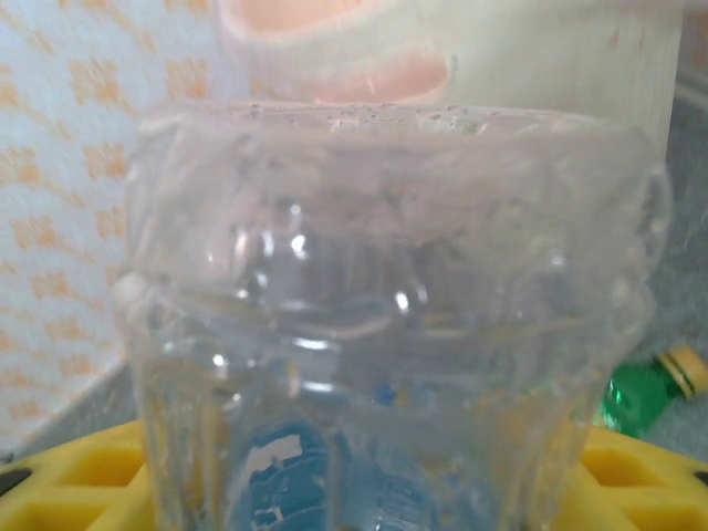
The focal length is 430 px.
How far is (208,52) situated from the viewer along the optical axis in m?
0.48

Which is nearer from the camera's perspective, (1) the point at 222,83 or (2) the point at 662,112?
(2) the point at 662,112

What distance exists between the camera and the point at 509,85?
0.21 metres

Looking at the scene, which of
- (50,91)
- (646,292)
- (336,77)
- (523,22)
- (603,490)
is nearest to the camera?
(603,490)

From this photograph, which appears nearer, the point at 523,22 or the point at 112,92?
the point at 523,22

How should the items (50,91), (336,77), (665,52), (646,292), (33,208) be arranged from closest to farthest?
(336,77), (665,52), (646,292), (50,91), (33,208)

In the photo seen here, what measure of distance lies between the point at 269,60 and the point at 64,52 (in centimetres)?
34.5

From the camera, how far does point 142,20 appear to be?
44.0 cm

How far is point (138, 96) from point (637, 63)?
0.48 m

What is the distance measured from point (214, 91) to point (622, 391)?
504 mm

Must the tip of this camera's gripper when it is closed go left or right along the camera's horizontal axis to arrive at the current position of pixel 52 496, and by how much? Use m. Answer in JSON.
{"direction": "left", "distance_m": 0.042}

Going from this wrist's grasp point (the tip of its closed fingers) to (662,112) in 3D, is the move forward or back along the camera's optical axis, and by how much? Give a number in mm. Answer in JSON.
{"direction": "forward", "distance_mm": 186}

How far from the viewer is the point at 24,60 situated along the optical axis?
1.410 feet

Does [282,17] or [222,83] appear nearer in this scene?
[282,17]

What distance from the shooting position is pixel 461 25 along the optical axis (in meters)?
0.18

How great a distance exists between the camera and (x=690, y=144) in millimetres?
375

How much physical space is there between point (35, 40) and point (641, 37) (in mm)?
515

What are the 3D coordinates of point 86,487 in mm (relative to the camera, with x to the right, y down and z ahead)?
(-38, 31, 59)

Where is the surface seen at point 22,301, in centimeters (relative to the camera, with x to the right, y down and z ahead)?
(-47.8, 5.6, 61.0)

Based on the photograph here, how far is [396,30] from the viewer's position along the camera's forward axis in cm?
18.0

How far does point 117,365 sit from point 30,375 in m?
0.14

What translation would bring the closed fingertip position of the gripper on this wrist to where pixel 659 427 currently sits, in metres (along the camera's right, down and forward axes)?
(0.211, 0.081, 0.207)

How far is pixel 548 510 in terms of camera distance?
0.206 feet

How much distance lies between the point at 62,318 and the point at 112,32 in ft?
1.42

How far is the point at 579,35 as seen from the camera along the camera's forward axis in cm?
19.3

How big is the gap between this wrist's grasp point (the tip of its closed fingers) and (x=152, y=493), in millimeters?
45

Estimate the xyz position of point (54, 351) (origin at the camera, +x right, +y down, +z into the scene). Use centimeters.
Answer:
(-48.9, 14.4, 68.9)
